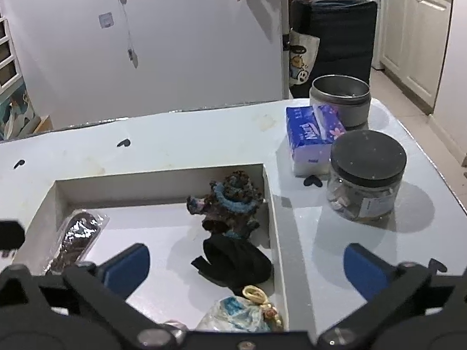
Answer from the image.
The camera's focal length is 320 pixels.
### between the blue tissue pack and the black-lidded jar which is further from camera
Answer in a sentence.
In terms of distance to the camera, between the blue tissue pack and the black-lidded jar the larger belongs to the blue tissue pack.

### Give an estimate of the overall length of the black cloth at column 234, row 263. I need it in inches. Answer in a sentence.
Measured along its longest side, the black cloth at column 234, row 263 is about 3.0 in.

